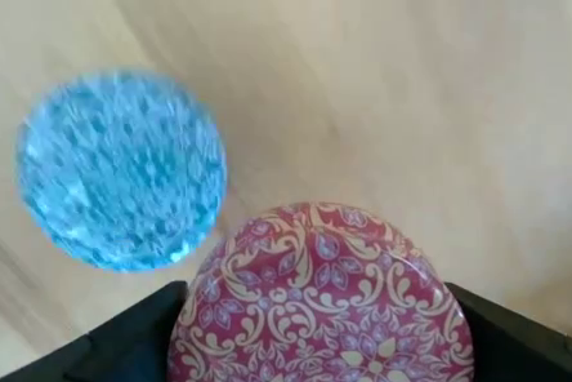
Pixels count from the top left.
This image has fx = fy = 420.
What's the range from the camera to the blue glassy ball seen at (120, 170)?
12.1 centimeters
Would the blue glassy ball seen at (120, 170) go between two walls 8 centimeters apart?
yes
